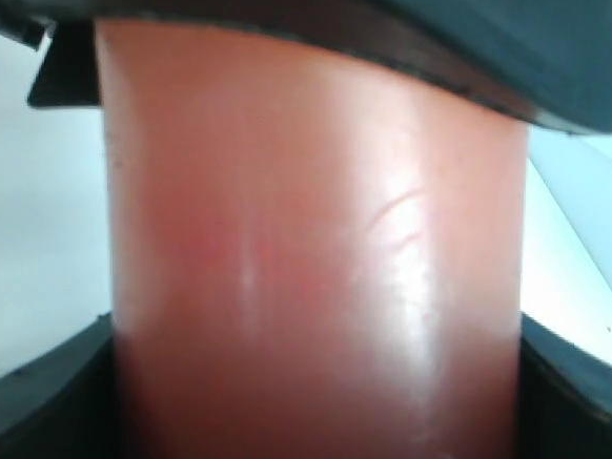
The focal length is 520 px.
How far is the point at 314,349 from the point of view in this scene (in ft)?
0.223

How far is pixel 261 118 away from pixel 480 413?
0.151ft

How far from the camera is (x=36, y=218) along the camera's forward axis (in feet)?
0.705

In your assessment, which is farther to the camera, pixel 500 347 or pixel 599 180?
pixel 599 180

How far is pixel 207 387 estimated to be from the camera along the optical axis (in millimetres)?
76

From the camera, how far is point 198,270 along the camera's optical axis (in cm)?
6.8

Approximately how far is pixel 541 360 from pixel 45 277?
0.612ft

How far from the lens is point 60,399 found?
7.1 centimetres

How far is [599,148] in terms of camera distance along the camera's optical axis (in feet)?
1.289

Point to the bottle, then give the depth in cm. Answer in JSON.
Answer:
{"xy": [318, 267], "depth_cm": 6.6}

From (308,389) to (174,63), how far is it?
0.151ft

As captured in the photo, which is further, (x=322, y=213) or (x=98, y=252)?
(x=98, y=252)

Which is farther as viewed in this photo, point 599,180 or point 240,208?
point 599,180

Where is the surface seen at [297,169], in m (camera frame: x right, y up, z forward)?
(-0.001, 0.007, 0.064)

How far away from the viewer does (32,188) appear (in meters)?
0.219

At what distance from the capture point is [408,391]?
0.249 ft

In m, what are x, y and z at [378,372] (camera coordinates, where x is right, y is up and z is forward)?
(0.010, -0.019, 0.071)
